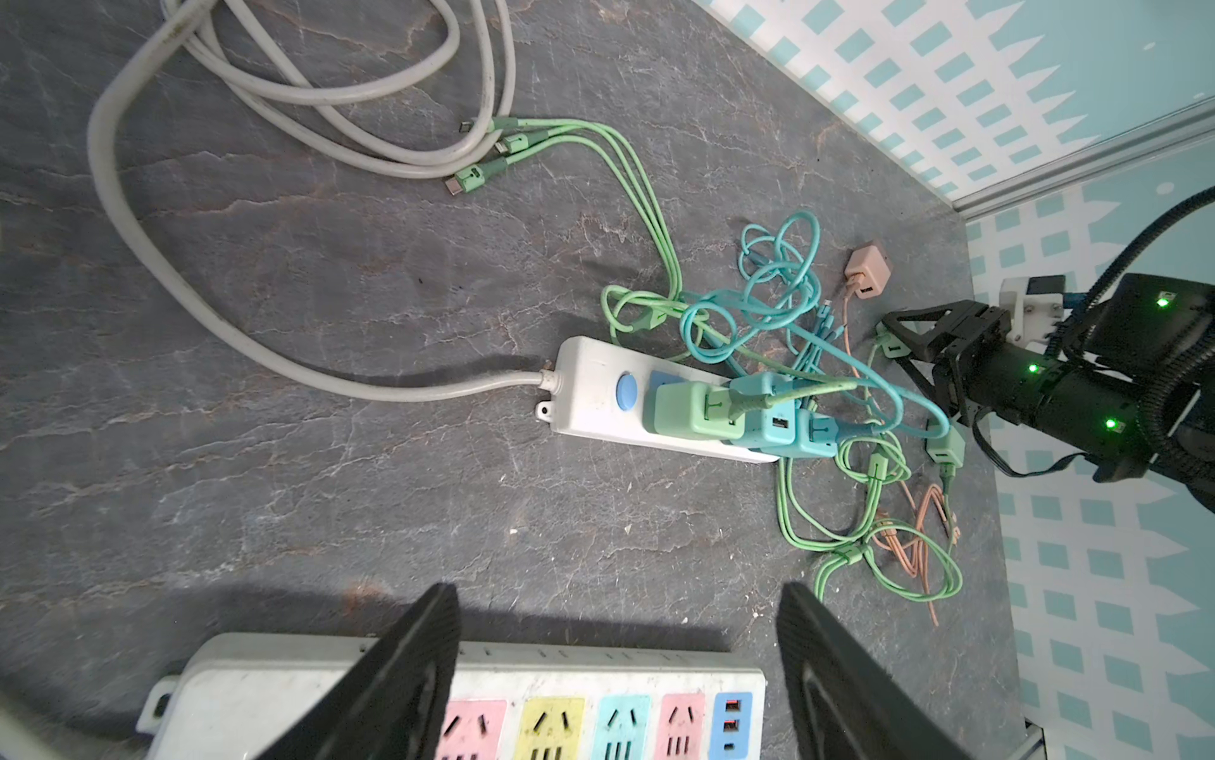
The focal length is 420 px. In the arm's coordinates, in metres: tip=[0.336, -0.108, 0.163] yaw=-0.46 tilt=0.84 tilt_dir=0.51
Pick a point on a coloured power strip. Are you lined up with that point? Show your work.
Coloured power strip: pixel (217, 684)
Where the gripper would land if it went straight down: (452, 525)
Error right in the picture ≈ -0.081 m
Error up in the picture ≈ -0.039 m
Picture right, in the arm's axes = (cos(yaw), sin(yaw)) = (cos(-0.46), sin(-0.46)) = (0.896, -0.444)
Picture up, in the arm's axes = (-sin(yaw), cos(yaw)) = (0.444, 0.896)
Move = error right × picture right + error up × picture up = -0.081 × (0.896, -0.444) + (-0.039) × (0.444, 0.896) = (-0.090, 0.001) m
New position = tip + move = (0.336, -0.108) + (-0.090, 0.001) = (0.246, -0.107) m
Length of the move = √((-0.090)² + 0.001²) = 0.090 m
Lined up (within 0.02 m)? 0.090 ≥ 0.02, so no
